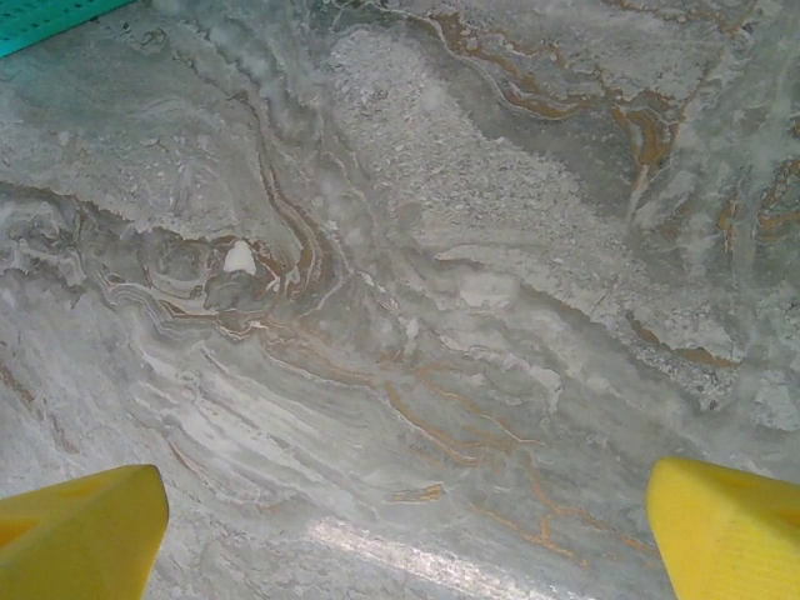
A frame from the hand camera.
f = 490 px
**Question:** How far do I shift left or right to line up with the teal basket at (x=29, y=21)? Roughly is fine. Write numbers in words.
**Answer:** Twenty-four centimetres to the left.

**Question:** Find the depth of the teal basket. Roughly is fine. Write numbers in words.
**Answer:** Thirty-one centimetres.

**Question:** need the TCP aimed at the teal basket, camera frame up or down?
**Answer:** Up.

